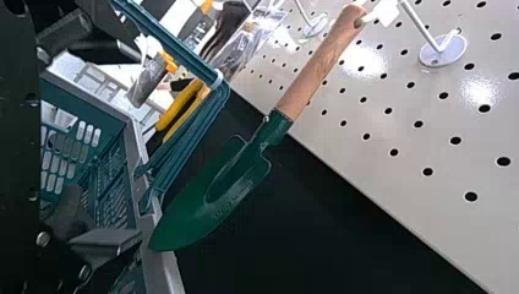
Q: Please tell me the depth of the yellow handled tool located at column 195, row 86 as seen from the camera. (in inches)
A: Approximately 12.4 in.
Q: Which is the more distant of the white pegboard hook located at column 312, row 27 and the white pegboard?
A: I think the white pegboard hook.
